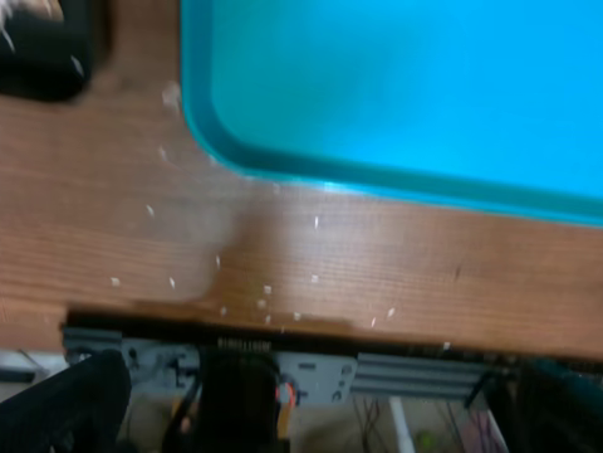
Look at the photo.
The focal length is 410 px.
### The spot at pixel (167,238) or the spot at pixel (439,134): which one is nearer the camera?
The spot at pixel (439,134)

### The spot at pixel (238,336) or the spot at pixel (112,146): which one is nearer the camera?
The spot at pixel (112,146)

### please estimate depth for the spot at pixel (165,361)
~13.8 in

